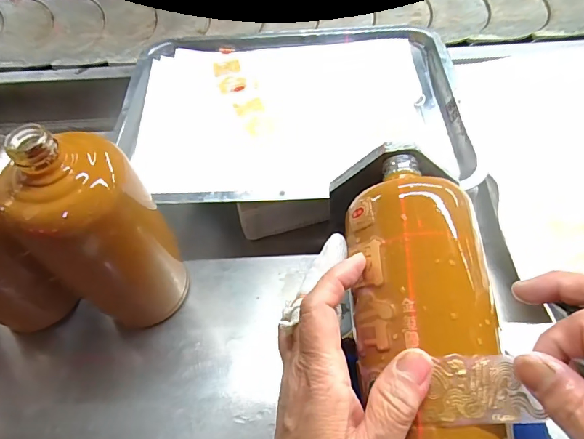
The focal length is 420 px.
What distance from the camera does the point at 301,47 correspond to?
1.687 feet

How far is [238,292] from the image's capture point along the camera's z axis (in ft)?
1.254

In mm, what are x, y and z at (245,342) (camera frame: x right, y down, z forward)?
(-39, 103, 355)

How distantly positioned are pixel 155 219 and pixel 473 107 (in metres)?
0.387

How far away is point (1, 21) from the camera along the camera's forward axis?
629mm

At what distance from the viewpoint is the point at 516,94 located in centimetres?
49.6

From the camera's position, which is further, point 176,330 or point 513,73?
point 513,73

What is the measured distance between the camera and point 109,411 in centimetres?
33.6

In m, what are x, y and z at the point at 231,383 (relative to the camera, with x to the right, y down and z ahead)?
(-0.049, 0.131, 0.339)

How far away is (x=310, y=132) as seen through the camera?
1.403 feet

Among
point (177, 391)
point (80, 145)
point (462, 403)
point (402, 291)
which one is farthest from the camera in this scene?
point (177, 391)

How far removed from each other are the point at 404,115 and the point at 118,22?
0.433 meters

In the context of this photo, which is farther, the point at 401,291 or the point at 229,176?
the point at 229,176

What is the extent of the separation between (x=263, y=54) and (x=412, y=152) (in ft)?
0.928

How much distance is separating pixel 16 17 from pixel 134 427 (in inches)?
24.37

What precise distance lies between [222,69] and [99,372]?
1.124 ft

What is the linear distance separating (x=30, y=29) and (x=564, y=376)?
730mm

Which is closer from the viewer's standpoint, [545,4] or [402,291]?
[402,291]

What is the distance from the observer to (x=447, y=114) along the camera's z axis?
0.423 meters

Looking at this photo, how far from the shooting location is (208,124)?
1.431 ft

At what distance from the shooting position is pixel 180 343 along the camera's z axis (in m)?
0.360

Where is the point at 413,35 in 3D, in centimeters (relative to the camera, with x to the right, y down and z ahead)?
(14.3, -21.6, 49.7)

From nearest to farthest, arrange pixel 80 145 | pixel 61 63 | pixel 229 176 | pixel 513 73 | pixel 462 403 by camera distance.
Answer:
pixel 462 403 < pixel 80 145 < pixel 229 176 < pixel 513 73 < pixel 61 63
